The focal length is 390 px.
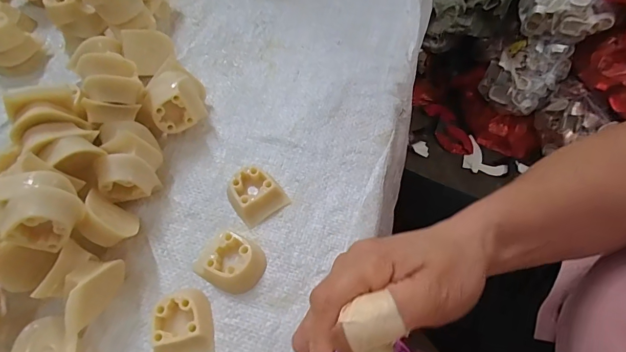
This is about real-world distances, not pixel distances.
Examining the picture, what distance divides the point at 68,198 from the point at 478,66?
119.9 centimetres

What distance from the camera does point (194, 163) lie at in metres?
0.323

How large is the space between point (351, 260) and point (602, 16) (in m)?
1.119

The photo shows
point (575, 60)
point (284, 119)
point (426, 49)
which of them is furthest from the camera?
point (426, 49)

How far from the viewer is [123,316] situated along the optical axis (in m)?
0.262

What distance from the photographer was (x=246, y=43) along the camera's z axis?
0.391m

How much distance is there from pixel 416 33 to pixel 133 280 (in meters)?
0.344

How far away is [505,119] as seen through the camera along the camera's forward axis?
3.661ft

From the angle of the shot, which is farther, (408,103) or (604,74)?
(604,74)

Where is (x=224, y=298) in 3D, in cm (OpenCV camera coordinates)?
(-6.1, 8.5, 26.7)

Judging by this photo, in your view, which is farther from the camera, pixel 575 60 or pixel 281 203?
pixel 575 60

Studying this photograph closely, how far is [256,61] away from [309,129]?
100 millimetres

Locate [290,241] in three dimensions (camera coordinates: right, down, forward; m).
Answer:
(-0.017, 0.048, 0.287)

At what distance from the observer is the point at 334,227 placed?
29.1 cm

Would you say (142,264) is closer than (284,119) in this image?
Yes

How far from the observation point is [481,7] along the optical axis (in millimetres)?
1064

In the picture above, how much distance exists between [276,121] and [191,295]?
0.533 ft

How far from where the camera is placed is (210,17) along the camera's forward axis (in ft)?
1.335

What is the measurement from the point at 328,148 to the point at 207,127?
0.108m

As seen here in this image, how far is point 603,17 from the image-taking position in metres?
0.949

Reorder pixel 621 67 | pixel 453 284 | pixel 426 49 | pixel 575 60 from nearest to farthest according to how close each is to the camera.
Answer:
pixel 453 284, pixel 621 67, pixel 575 60, pixel 426 49

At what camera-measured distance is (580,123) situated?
99.6 centimetres

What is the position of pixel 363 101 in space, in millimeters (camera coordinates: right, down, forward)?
(46, -68, 351)
